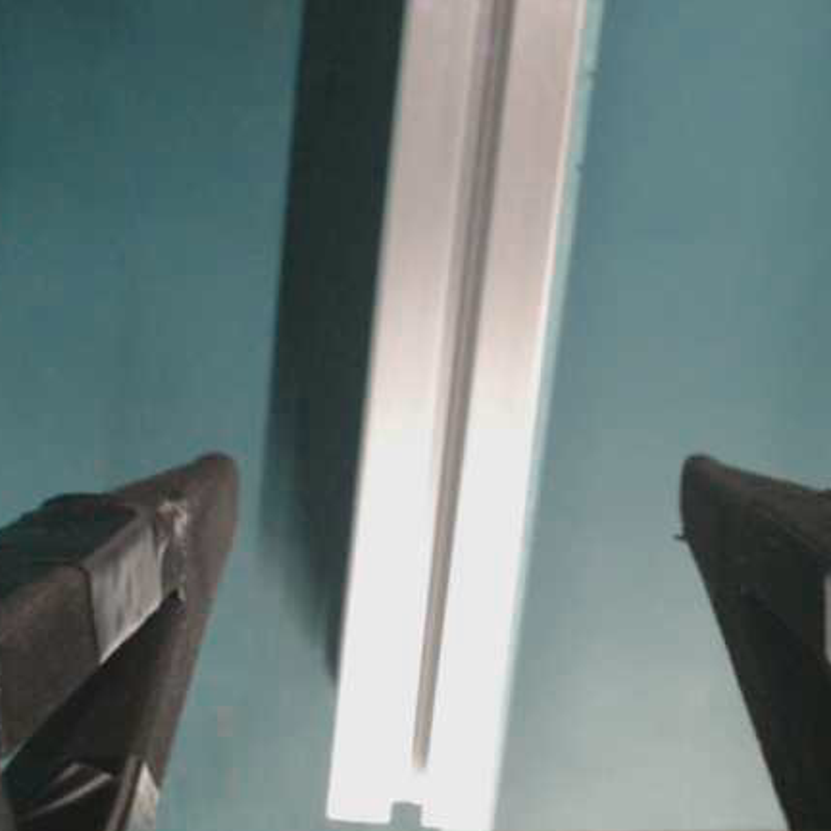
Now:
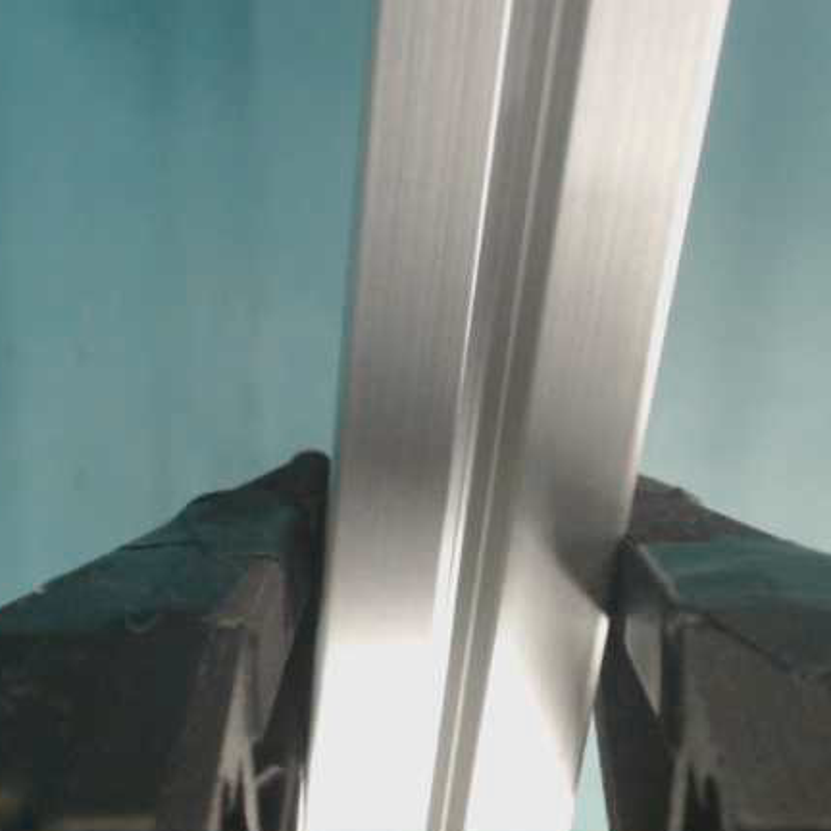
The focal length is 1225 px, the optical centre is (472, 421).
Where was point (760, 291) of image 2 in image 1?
[812, 449]
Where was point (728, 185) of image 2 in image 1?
[764, 315]
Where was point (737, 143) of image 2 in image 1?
[774, 261]
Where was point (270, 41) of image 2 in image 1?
[183, 137]
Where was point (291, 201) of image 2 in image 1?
[207, 338]
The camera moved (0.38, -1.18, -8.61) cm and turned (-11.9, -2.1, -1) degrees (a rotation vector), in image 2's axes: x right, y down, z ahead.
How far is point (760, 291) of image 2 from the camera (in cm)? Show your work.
Match in image 1: (812, 449)
Lens distortion: small
Corrected for the turn = (812, 449) rotated by (11.9, 2.1, 1) degrees = (869, 197)
Shift in x = 869 - 760 = 109 px
Pixels from centre = 869 - 472 = 397 px
Depth = (focal length * move right - pixels from centre * move ahead) / shift = (1225 * 0.38 - 397 * (-8.61)) / 109 = (465.5 - (-3418.17)) / 109 = 3883.67 / 109 = 35.6 cm
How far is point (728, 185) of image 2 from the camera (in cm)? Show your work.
Match in image 1: (764, 315)
Lens distortion: small
Corrected for the turn = (764, 315) rotated by (11.9, 2.1, 1) degrees = (829, 54)
Shift in y = 54 - 185 = -131 px
Pixels from centre = 54 - 421 = -367 px
Depth = (focal length * move down - pixels from centre * move ahead) / shift = (1225 * (-1.18) - (-367) * (-8.61)) / (-131) = (-1445.5 - 3159.87) / (-131) = -4605.37 / (-131) = 35.2 cm
